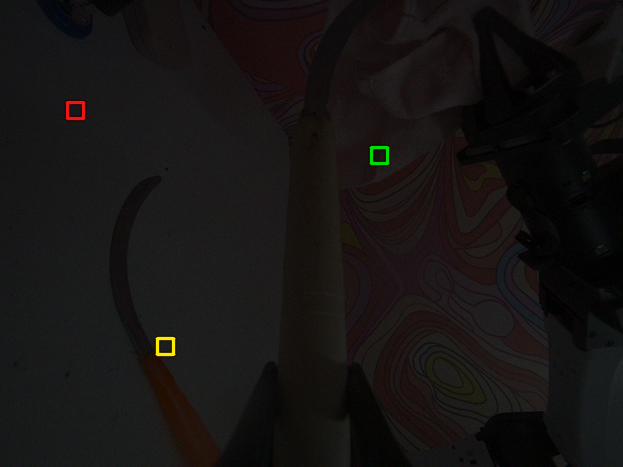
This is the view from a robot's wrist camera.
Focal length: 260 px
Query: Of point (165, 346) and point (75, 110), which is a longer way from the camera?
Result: point (165, 346)
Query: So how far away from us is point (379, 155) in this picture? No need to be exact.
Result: 24 centimeters
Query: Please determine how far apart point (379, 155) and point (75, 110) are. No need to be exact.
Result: 26 centimeters
